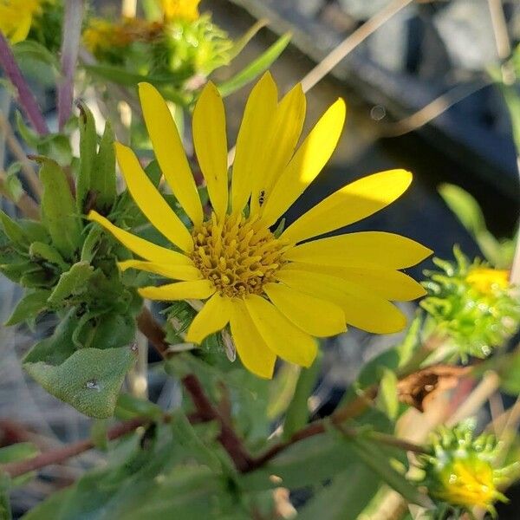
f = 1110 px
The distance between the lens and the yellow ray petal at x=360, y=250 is 6 in.
